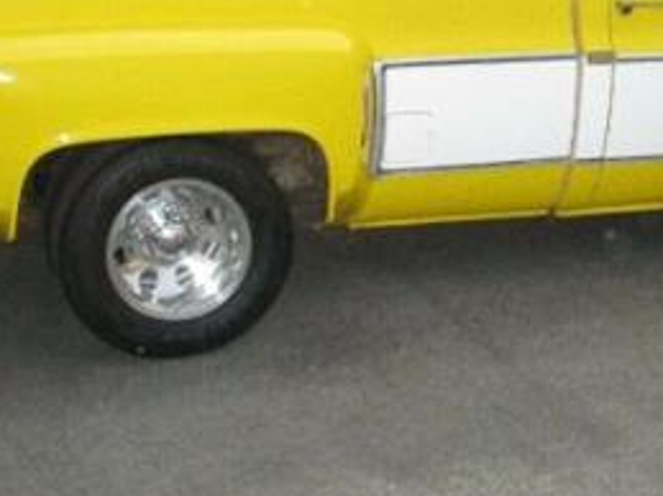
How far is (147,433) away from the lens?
4.24 metres

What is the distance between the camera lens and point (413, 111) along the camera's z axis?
189 inches

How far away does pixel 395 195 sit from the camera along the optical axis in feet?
16.1

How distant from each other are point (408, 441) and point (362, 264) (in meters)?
1.68

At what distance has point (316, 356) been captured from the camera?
480cm

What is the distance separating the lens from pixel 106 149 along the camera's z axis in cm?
456

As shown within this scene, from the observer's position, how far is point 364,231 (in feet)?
20.2

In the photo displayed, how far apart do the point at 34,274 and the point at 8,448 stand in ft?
5.06

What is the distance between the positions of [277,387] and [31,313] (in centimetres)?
112

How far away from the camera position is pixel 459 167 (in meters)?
4.93

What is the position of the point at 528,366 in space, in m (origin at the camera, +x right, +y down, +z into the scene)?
(0.65, 0.39, 4.69)

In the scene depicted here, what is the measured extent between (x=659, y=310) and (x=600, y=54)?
971mm

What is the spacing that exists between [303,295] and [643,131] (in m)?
1.41

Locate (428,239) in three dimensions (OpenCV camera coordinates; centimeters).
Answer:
(42, -4, 610)

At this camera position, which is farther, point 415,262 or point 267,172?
point 415,262

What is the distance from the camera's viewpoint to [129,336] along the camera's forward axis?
468 cm

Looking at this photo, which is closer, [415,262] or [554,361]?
[554,361]

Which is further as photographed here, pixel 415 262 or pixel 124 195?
pixel 415 262

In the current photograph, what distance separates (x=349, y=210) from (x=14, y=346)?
1.21 metres

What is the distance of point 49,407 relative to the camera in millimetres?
4432

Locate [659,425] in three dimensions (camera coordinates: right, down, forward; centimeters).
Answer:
(98, 53, 423)
